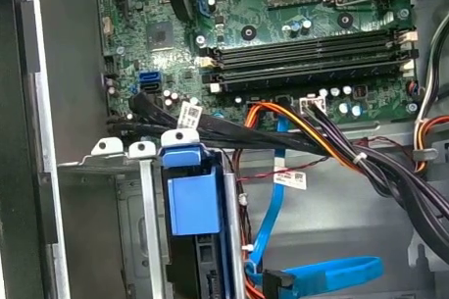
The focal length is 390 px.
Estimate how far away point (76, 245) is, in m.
0.238
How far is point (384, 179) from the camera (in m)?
0.243
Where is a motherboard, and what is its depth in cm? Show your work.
Position in the image: (223, 31)
Edges: (103, 37), (415, 37)
Apparent size = 415 - 103 = 312 px
Actual size ~ 23.9 cm
Depth = focal length * actual size / apparent size = 390 * 23.9 / 312 = 29.9 cm
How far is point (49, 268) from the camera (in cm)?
17.2
